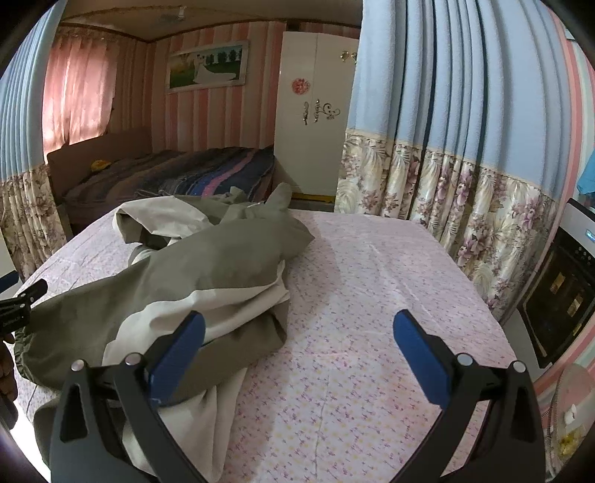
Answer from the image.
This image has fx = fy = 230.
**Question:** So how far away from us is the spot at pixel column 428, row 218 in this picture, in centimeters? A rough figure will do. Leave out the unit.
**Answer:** 65

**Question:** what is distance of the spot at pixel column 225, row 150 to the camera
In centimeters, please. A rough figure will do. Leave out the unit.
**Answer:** 277

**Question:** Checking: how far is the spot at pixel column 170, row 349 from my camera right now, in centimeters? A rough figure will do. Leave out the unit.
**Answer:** 7

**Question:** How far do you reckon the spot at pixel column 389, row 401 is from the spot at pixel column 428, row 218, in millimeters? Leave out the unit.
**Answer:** 610

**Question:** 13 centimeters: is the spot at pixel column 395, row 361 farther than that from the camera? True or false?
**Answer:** true

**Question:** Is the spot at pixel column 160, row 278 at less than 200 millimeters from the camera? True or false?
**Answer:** false

